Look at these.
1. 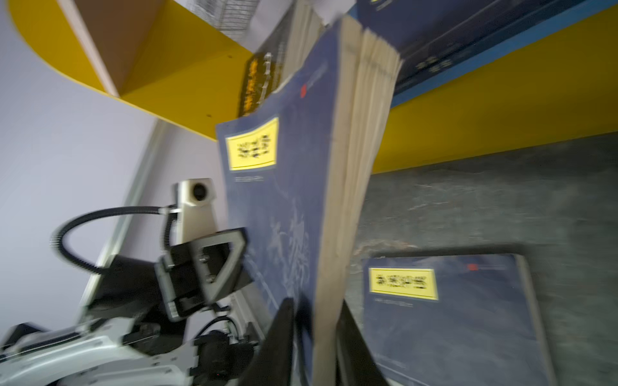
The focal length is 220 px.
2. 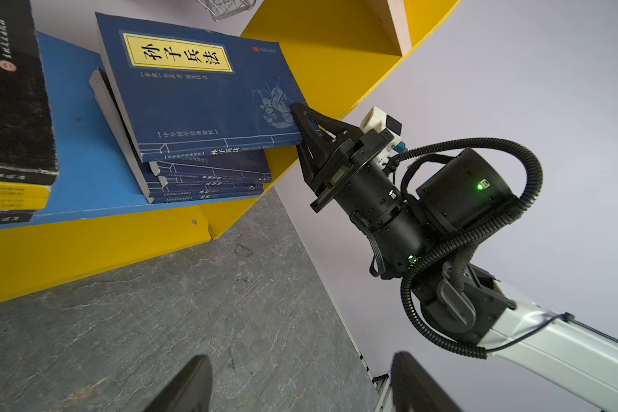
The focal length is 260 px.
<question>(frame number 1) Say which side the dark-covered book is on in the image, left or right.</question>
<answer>Right.</answer>
